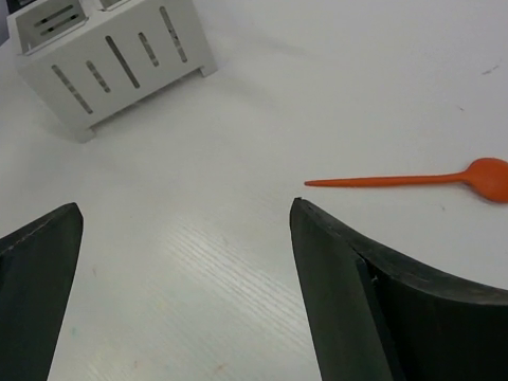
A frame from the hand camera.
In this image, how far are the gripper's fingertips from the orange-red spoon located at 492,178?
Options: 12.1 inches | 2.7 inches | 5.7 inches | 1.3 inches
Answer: 12.1 inches
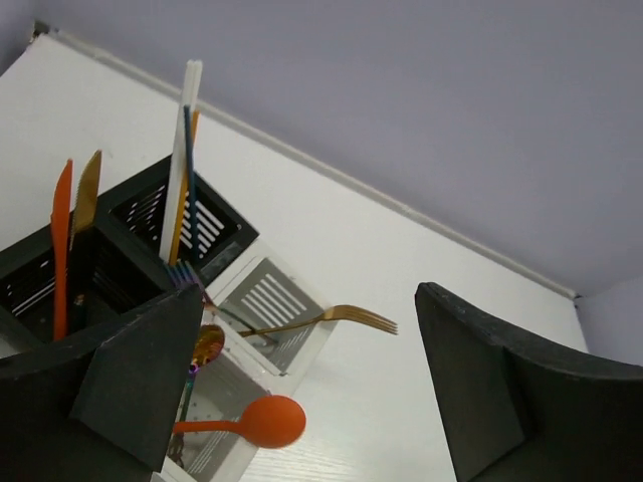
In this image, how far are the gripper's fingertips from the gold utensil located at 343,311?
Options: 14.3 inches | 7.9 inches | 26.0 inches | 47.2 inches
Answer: 7.9 inches
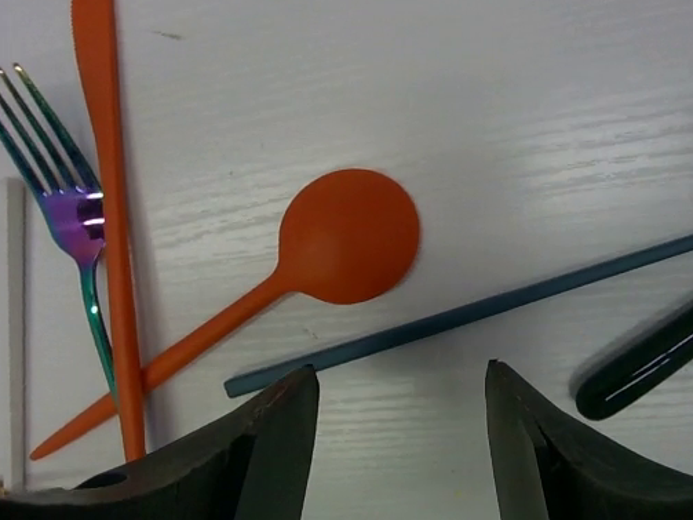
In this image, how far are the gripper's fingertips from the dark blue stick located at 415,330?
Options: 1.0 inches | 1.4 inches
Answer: 1.4 inches
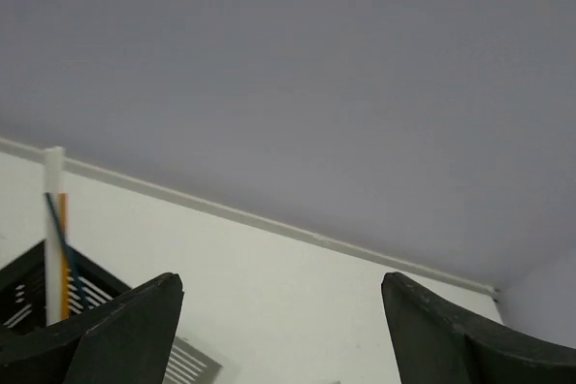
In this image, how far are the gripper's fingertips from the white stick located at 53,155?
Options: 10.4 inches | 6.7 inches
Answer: 10.4 inches
